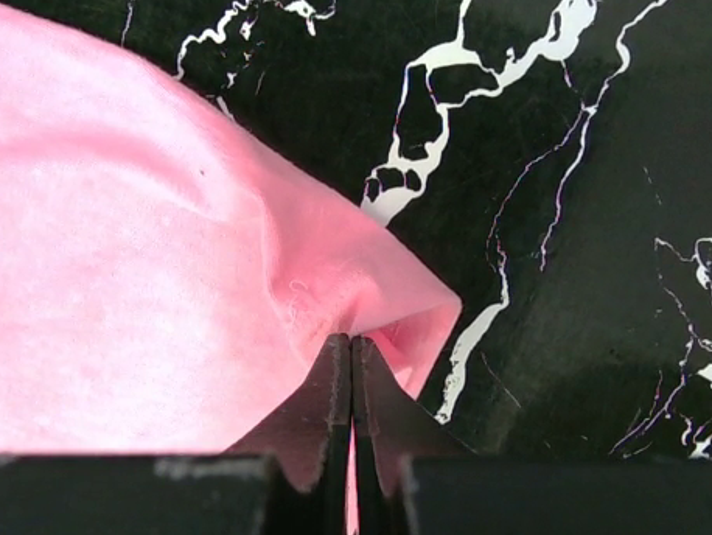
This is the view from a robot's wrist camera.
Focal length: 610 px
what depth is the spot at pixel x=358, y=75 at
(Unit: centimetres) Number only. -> 17.0
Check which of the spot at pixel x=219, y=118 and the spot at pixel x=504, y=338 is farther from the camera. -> spot at pixel x=504, y=338
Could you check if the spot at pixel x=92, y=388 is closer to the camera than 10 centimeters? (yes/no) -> No
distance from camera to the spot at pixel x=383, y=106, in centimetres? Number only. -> 17.2
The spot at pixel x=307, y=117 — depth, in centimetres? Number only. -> 17.2
